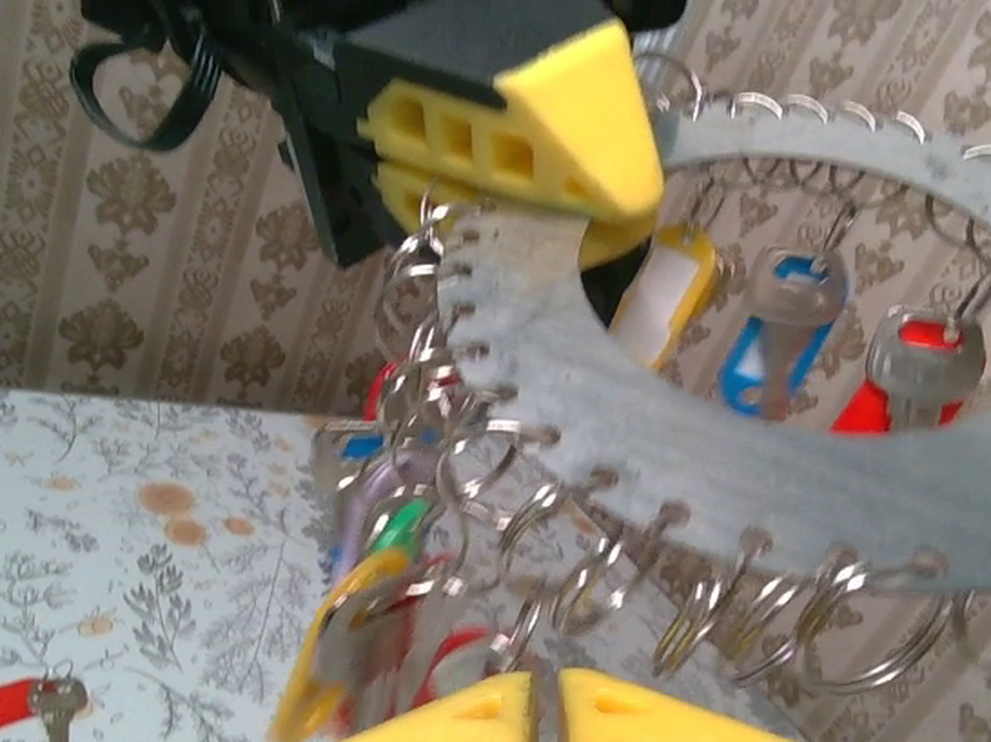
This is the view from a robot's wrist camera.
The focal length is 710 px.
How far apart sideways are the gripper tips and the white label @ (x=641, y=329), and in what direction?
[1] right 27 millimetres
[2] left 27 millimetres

1

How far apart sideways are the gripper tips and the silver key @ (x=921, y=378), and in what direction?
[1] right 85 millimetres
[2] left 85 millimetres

1

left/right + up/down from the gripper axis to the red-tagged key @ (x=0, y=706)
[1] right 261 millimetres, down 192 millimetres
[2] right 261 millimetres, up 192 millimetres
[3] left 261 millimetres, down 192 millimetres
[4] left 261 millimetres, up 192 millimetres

3

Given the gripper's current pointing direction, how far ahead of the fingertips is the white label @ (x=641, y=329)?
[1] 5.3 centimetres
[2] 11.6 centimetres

2

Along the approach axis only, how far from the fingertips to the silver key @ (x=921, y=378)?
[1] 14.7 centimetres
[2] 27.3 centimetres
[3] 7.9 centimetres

3

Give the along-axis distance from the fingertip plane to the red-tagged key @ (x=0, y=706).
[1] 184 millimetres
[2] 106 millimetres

1

